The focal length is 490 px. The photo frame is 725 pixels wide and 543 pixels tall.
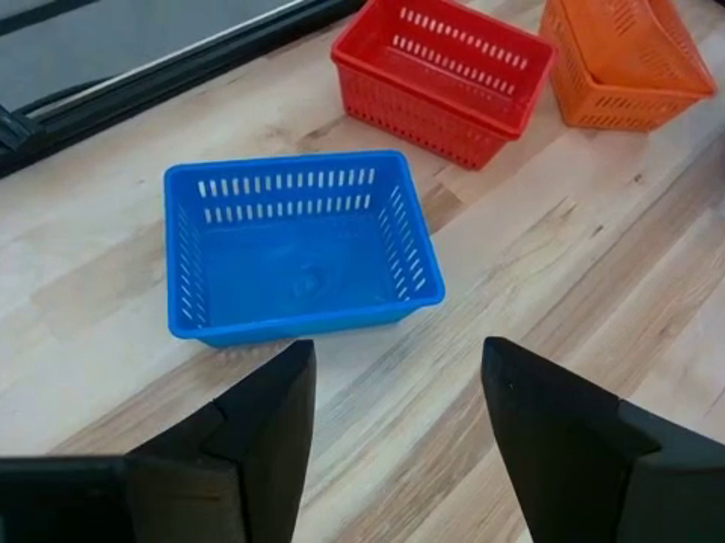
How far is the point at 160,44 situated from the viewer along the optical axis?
1679 mm

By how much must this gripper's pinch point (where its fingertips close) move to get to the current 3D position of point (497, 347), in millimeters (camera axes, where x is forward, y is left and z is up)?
(-10, -19, 5)

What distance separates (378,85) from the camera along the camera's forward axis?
37.4 cm

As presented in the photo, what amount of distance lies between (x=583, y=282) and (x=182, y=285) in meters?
0.292

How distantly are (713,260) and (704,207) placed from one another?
0.057m

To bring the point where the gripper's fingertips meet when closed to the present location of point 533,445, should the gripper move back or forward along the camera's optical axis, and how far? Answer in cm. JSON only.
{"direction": "back", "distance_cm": 2.8}

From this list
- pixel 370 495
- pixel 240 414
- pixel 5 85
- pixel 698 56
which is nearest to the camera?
pixel 240 414

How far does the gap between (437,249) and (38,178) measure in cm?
29.9

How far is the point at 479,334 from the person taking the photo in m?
0.344

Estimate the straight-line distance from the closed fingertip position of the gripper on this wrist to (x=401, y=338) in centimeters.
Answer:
22.6

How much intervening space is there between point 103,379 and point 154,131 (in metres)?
0.200

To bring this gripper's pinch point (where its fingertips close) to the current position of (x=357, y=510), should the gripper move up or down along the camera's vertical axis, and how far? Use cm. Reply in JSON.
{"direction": "down", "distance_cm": 11.7}

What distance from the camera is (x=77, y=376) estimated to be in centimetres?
29.2

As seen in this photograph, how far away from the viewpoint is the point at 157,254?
1.107 ft

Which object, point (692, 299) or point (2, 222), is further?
point (692, 299)

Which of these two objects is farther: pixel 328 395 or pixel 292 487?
pixel 328 395

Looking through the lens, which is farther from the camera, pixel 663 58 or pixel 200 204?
pixel 663 58

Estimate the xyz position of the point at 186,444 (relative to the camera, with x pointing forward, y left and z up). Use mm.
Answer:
(61, 22, -22)

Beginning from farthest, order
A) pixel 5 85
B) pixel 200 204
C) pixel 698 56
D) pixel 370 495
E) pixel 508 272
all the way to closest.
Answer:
pixel 5 85 → pixel 698 56 → pixel 508 272 → pixel 200 204 → pixel 370 495

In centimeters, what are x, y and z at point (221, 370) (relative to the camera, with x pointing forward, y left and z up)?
(30.5, 8.9, -6.2)

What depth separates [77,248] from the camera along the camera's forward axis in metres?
0.331

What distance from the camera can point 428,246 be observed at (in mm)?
297

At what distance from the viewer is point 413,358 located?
1.075ft

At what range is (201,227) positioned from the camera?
0.340 metres

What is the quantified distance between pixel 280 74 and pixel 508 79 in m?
0.201

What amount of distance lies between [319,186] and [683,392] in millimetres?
296

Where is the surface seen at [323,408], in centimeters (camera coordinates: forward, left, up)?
(30.4, 2.4, -8.5)
